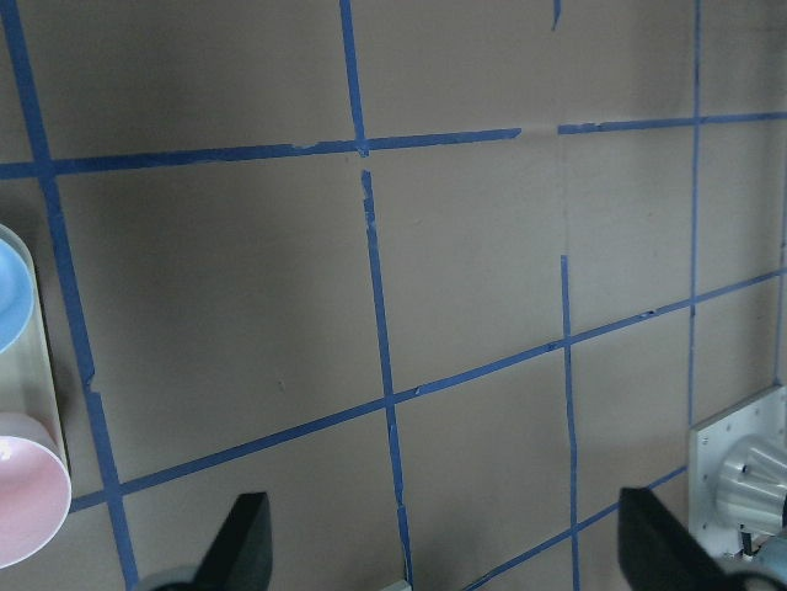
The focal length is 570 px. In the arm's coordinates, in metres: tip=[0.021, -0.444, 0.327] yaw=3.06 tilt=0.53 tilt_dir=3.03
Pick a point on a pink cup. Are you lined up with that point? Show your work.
Pink cup: pixel (33, 474)
Spot straight below the gripper: (201, 327)
Gap right in the picture ~ -0.119 m
Gap up in the picture ~ -0.082 m
Picture right, in the arm's axes = (cos(yaw), sin(yaw)) = (cos(3.06), sin(3.06)) = (-0.997, 0.082)
Picture up, in the arm's axes = (-sin(yaw), cos(yaw)) = (-0.082, -0.997)
Move = gap right * picture right + gap up * picture up = -0.119 * (-0.997, 0.082) + (-0.082) * (-0.082, -0.997) = (0.125, 0.072) m
Goal = tip + move = (0.021, -0.444) + (0.125, 0.072) = (0.146, -0.372) m
Distance to move = sqrt(0.125**2 + 0.072**2) = 0.144 m
Lined up (within 0.02 m)? 0.144 >= 0.02, so no
